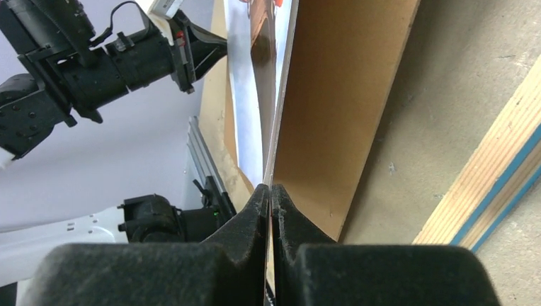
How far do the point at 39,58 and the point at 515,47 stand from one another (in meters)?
0.373

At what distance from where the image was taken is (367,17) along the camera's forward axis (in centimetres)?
17.3

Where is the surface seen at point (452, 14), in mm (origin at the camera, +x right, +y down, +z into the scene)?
(98, -74, 164)

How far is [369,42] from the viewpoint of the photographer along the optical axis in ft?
0.569

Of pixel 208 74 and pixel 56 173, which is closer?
pixel 208 74

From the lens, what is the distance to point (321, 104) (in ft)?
0.744

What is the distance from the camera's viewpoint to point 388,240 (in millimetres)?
206

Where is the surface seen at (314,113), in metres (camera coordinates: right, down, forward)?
(0.034, -0.030, 0.238)

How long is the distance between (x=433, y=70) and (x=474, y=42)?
0.024m

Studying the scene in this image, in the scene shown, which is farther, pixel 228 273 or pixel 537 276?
pixel 537 276

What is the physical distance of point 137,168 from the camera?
732 mm

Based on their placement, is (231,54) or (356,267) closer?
(356,267)

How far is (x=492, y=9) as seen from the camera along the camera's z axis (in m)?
0.146

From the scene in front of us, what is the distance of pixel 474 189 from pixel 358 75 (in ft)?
0.289

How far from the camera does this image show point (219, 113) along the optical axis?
53.6 centimetres

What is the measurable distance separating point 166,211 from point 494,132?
419 mm

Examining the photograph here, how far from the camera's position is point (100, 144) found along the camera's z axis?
667 millimetres
